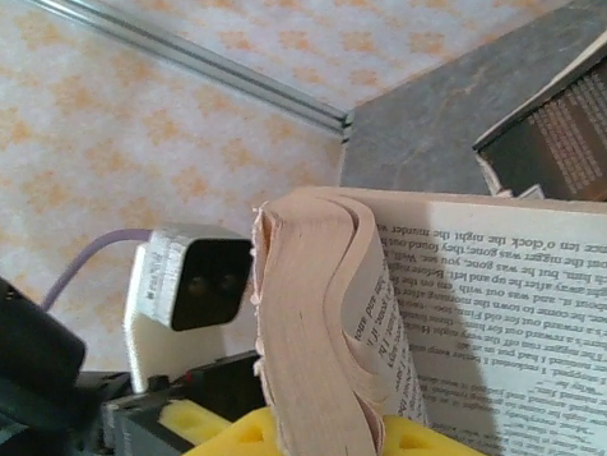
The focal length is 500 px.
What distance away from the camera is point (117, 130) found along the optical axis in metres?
0.76

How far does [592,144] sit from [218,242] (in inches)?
14.38

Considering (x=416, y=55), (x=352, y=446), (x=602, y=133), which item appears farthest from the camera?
(x=416, y=55)

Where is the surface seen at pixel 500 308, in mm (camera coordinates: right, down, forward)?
(45, 18, 109)

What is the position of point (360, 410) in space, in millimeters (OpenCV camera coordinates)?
(8, 27, 71)

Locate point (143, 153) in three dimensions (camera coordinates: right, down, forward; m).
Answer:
(-0.237, -0.109, 0.772)

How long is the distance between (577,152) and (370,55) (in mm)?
358

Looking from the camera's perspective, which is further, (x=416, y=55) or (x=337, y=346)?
(x=416, y=55)

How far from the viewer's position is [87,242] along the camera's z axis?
728 millimetres

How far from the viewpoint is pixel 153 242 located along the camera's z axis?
0.717 ft

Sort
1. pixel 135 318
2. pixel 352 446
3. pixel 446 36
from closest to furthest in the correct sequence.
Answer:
pixel 352 446 → pixel 135 318 → pixel 446 36

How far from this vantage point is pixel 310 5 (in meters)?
0.63

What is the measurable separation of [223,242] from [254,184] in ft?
2.10

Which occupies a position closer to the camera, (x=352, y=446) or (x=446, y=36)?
(x=352, y=446)

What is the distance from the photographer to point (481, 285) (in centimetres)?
10.9

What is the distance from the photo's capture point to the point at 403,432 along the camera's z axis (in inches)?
3.14

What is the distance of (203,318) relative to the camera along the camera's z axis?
223 millimetres

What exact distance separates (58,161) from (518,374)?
0.73 meters

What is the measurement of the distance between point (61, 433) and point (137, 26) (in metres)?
0.65

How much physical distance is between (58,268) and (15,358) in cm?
52.1

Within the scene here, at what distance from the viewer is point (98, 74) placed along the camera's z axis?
0.75 m

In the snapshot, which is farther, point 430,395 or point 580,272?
point 430,395

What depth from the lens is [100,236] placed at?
28.94 inches
